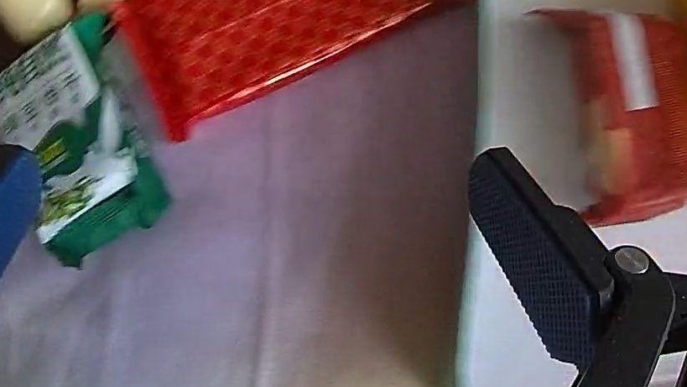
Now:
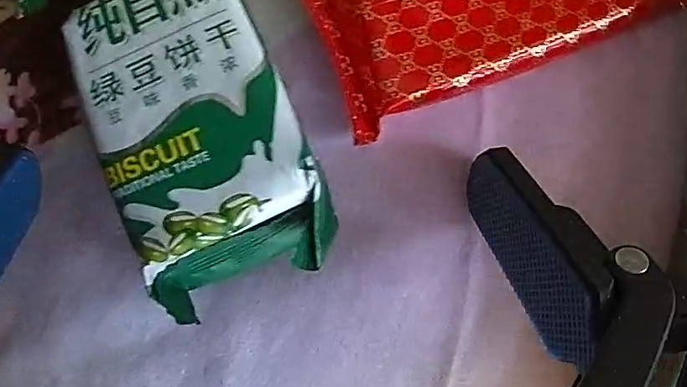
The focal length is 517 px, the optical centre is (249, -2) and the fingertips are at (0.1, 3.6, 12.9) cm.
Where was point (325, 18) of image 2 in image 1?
[148, 61]
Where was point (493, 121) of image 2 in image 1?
[282, 116]
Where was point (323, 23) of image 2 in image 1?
[146, 66]
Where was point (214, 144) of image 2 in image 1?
[69, 148]
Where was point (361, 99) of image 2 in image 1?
[175, 113]
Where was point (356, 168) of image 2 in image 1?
[182, 161]
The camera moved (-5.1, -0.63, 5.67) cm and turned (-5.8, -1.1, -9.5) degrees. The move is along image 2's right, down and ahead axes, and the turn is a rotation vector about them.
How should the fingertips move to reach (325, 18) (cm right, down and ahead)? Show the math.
In image 1: (148, 61)
Lens distortion: small
Without the rotation = (148, 61) rotated by (5.8, 1.1, 9.5) degrees = (154, -8)
Shift in x = 154 - 325 = -171 px
Pixels from centre = 154 - 249 = -95 px
Depth = (focal length * move right - pixels from centre * move ahead) / shift = (517 * (-5.1) - (-95) * 5.67) / (-171) = (-2636.7 - (-538.65)) / (-171) = -2098.05 / (-171) = 12.3 cm
Right of the camera = (x - centre x) * depth / focal length = (325 - 249) * 12.3 / 517 = 1.8 cm
Down from the camera = (y - centre y) * depth / focal length = (18 - (-2)) * 12.3 / 517 = 0.5 cm
Offset = (right, down, depth) - fingertips = (1.8, 0.5, 12.3) - (0.1, 3.6, 12.9) = (1.7, -3.1, -0.6) cm
Is that point where the fingertips would close? no
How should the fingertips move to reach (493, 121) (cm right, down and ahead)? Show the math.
In image 1: (282, 116)
Lens distortion: too large to triangulate
Depth: about 11.4 cm
Right of the camera: about 6.0 cm
Down from the camera: about 3.0 cm
Offset = (right, down, depth) - fingertips = (6.0, 3.0, 11.4) - (0.1, 3.6, 12.9) = (5.9, -0.6, -1.5) cm
Is that point where the fingertips would close? no
